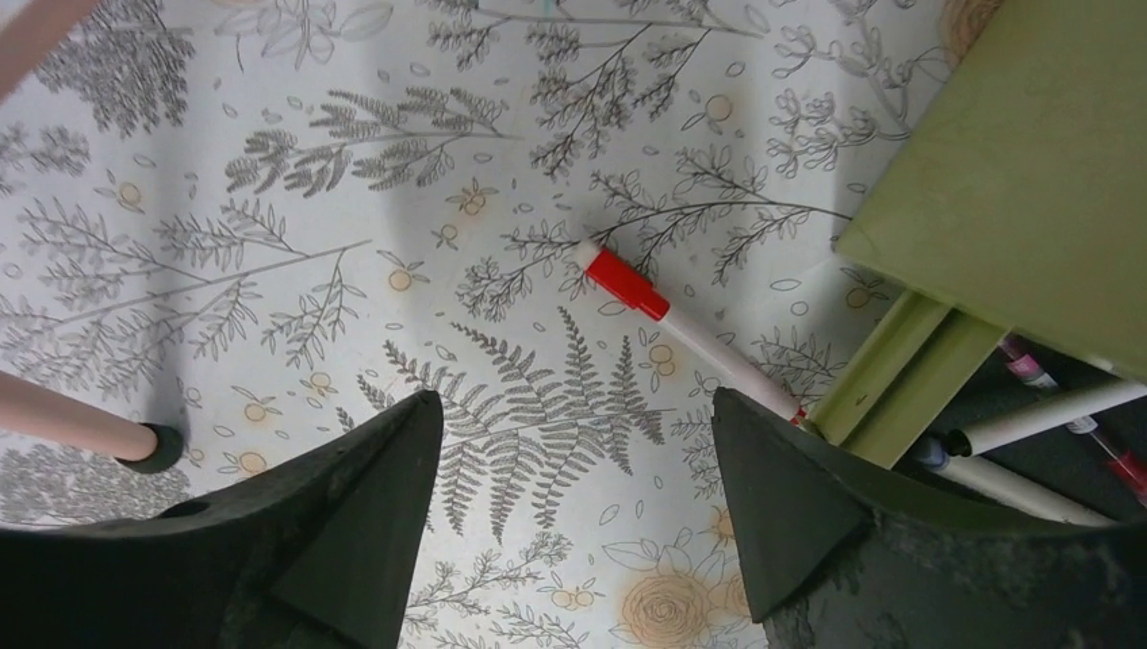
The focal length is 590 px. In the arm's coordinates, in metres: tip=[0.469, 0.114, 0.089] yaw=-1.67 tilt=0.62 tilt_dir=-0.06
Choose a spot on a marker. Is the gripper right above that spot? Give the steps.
Marker: at (599, 262)
Going straight down, the gripper lands at: (584, 323)
Gap right in the picture ≈ 0.006 m
Gap up in the picture ≈ 0.026 m
Picture right, in the arm's axes = (cos(yaw), sin(yaw)) = (cos(-1.67), sin(-1.67)) = (-0.099, -0.995)
Picture up, in the arm's axes = (-sin(yaw), cos(yaw)) = (0.995, -0.099)
Move = gap right × picture right + gap up × picture up = 0.006 × (-0.099, -0.995) + 0.026 × (0.995, -0.099) = (0.025, -0.009) m
Goal = tip + move = (0.469, 0.114) + (0.025, -0.009) = (0.494, 0.105) m
Length of the move = √(0.025² + (-0.009)²) = 0.027 m
Lined up (within 0.02 m)? 0.027 ≥ 0.02, so no
